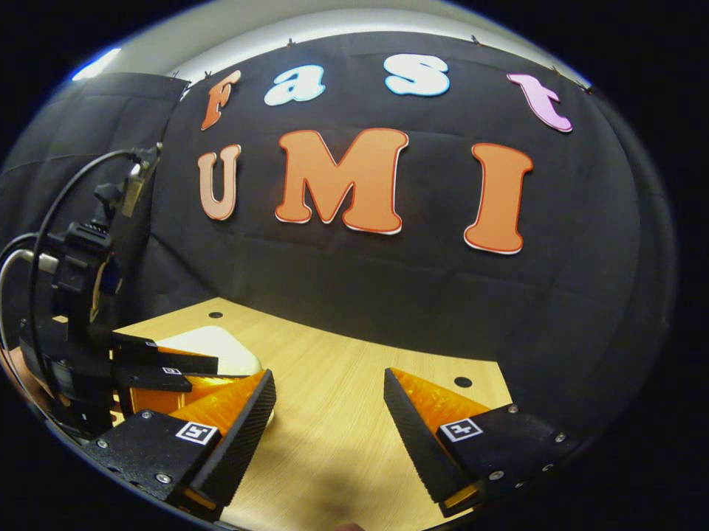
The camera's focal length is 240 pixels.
Prompt: I need the actual distance from the spot at column 134, row 231 to the spot at column 405, row 155, not the on-screen one.
Response: About 104.2 centimeters

Prompt: I need the actual distance from the spot at column 374, row 199 to the spot at column 145, row 218, not the on-screen one.
Response: About 97.2 centimeters

Prompt: I need the actual distance from the spot at column 401, row 157 to the spot at column 493, row 186, not the on-screen one.
Response: About 23.5 centimeters

Prompt: Estimate depth: the spot at column 493, row 186.
Response: About 46.2 centimeters

Prompt: depth from camera for the spot at column 405, row 155
Response: About 50.4 centimeters

Prompt: I'd like the distance from the camera to the spot at column 145, row 218.
Response: About 72.2 centimeters

Prompt: Please identify which of the spot at column 134, row 231 and the spot at column 374, row 199 is nearest the camera.
Response: The spot at column 374, row 199

Prompt: Which of the spot at column 424, row 327 and the spot at column 401, row 157 is at the greater distance from the camera?
Response: The spot at column 424, row 327

